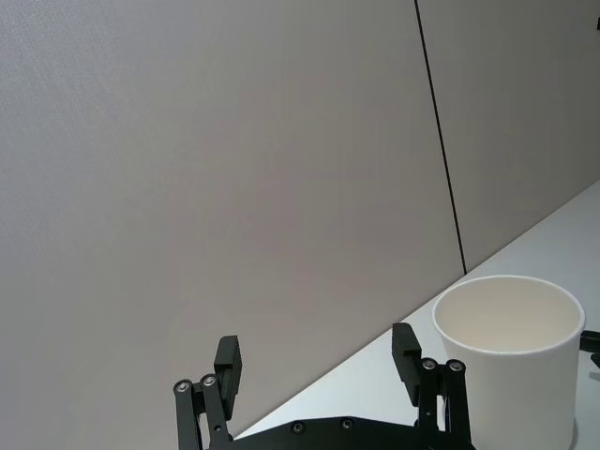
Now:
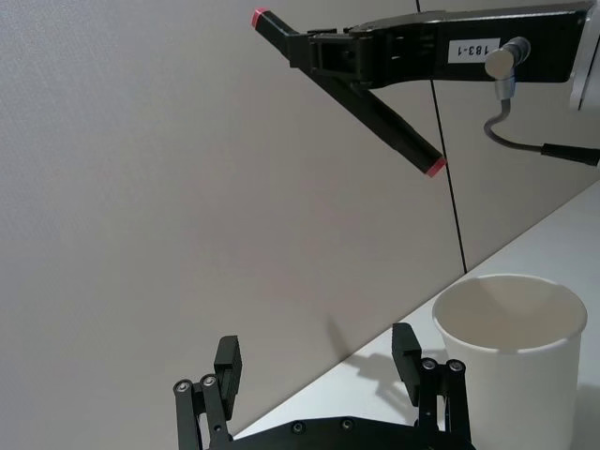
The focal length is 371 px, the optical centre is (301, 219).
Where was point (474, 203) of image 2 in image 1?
[474, 204]
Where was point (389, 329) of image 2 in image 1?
[390, 329]
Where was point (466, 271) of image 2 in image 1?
[466, 272]
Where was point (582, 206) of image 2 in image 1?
[582, 207]
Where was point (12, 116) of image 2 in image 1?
[13, 120]
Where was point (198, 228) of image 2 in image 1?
[198, 230]
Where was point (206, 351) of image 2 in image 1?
[207, 352]
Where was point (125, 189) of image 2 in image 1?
[125, 192]
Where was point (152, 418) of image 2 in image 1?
[153, 420]
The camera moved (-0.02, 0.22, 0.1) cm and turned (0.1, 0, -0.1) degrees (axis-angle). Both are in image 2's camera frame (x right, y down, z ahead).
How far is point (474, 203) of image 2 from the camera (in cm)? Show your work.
In image 1: (474, 204)
Lens distortion: small
With the camera's turn undone = (474, 204) rotated by (-0.1, 0, 0.1) degrees = (474, 205)
Disparity in y = 205 - 203 = 2 px, too small to triangulate
Depth by eye ≈ 50.6 cm
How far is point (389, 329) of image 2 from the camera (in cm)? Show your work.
In image 1: (390, 329)
Lens distortion: small
With the camera's turn undone = (390, 329) rotated by (-0.1, 0, 0.1) degrees = (390, 330)
Disparity in x = 390 - 389 = 1 px, too small to triangulate
Depth by eye ≈ 44.4 cm
